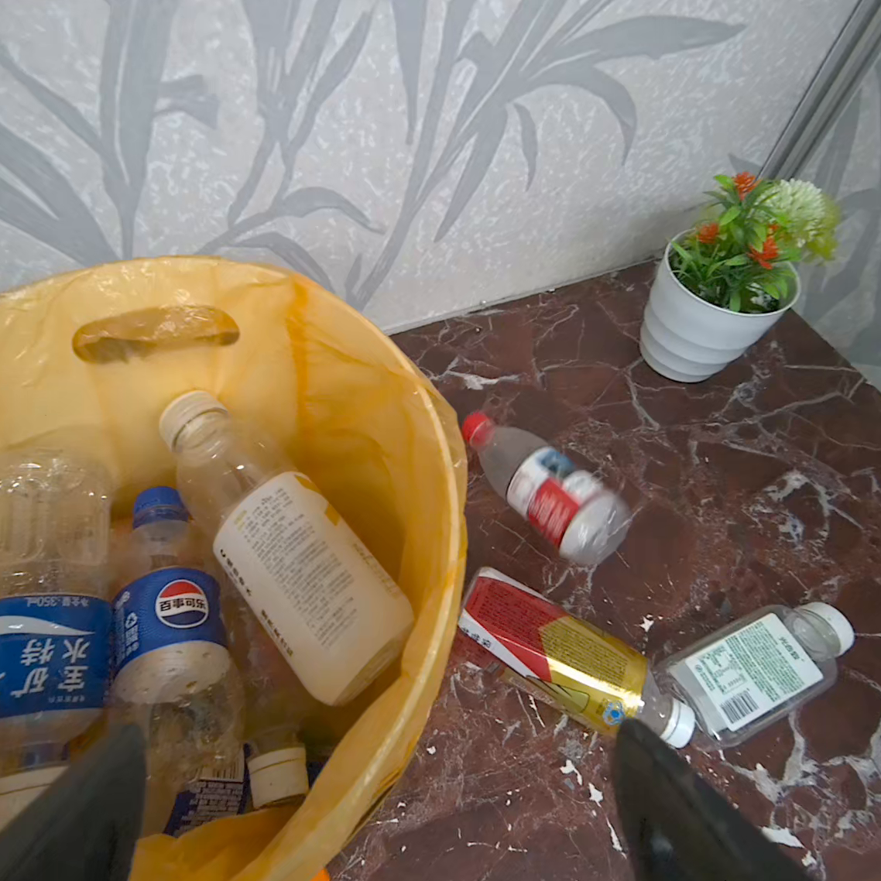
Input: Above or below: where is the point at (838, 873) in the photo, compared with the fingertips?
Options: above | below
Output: below
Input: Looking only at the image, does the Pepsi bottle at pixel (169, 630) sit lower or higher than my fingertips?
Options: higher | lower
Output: higher
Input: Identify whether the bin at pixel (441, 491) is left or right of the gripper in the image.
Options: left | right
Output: right
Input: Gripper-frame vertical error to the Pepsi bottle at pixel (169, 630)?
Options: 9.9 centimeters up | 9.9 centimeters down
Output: 9.9 centimeters down
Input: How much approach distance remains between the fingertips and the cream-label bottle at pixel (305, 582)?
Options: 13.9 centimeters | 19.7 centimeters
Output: 13.9 centimeters
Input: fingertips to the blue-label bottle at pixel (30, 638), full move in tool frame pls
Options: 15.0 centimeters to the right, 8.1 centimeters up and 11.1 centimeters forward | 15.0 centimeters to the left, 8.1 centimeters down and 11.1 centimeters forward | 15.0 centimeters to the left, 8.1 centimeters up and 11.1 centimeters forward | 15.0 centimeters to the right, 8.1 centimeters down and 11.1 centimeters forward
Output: 15.0 centimeters to the left, 8.1 centimeters down and 11.1 centimeters forward
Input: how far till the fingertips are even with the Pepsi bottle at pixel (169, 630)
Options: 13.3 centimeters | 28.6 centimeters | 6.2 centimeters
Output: 13.3 centimeters
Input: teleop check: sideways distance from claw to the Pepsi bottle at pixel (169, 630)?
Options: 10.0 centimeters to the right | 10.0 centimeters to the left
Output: 10.0 centimeters to the left
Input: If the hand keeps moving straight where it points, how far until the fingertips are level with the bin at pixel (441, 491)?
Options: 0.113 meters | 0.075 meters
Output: 0.113 meters
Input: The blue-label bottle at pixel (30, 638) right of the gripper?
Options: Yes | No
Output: No
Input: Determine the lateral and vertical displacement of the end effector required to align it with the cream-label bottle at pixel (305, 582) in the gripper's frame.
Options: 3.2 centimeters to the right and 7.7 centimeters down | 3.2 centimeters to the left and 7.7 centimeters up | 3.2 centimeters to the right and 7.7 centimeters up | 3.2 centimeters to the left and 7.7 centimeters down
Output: 3.2 centimeters to the left and 7.7 centimeters down
